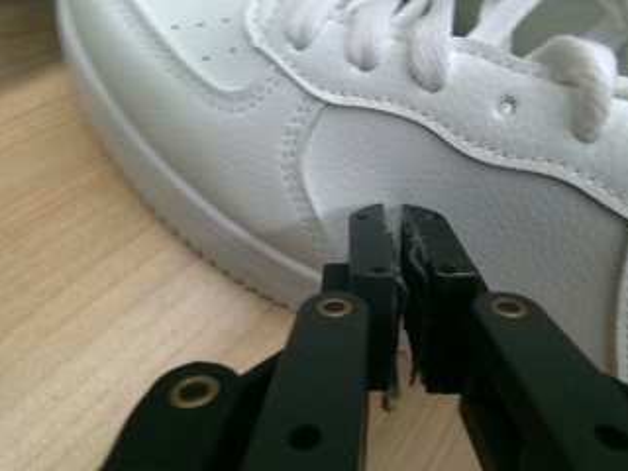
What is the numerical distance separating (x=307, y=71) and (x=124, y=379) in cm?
10.1

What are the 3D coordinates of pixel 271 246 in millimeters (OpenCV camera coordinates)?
(-11, 3, 120)

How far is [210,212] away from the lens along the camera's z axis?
132 mm

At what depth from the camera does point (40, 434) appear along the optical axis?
117 millimetres

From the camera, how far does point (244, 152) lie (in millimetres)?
123

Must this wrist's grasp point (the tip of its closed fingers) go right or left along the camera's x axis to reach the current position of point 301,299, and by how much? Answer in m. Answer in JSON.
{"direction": "left", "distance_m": 0.024}

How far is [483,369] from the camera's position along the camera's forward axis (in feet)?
0.224

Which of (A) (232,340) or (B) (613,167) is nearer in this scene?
(B) (613,167)

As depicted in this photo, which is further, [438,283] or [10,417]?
[10,417]

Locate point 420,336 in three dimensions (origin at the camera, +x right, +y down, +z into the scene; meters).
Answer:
(0.021, 0.020, 0.081)

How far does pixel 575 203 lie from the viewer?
3.99 inches

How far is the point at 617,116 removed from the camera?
0.083 metres

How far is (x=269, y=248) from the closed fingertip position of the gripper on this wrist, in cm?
3.4

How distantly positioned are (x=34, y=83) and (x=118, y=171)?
0.156 feet

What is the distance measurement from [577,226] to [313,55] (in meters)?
0.083

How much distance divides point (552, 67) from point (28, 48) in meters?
0.179

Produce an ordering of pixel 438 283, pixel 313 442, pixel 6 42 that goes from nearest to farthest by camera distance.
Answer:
pixel 313 442 < pixel 438 283 < pixel 6 42

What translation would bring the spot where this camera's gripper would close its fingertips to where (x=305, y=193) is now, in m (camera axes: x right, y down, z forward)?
(-0.022, -0.018, 0.005)

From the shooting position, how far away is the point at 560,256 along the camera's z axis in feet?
0.334

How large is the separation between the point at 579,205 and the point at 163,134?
4.62 inches

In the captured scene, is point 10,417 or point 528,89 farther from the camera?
point 10,417

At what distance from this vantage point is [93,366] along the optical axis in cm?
12.5

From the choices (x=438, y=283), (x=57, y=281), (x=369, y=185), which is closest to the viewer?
(x=438, y=283)

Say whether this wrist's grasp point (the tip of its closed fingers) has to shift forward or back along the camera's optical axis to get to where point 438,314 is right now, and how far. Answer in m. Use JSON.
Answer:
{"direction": "back", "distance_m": 0.034}

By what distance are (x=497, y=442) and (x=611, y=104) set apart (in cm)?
7.1

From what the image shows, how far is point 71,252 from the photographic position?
0.138 meters

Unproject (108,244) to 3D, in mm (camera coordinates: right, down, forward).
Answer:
(-65, 3, 140)
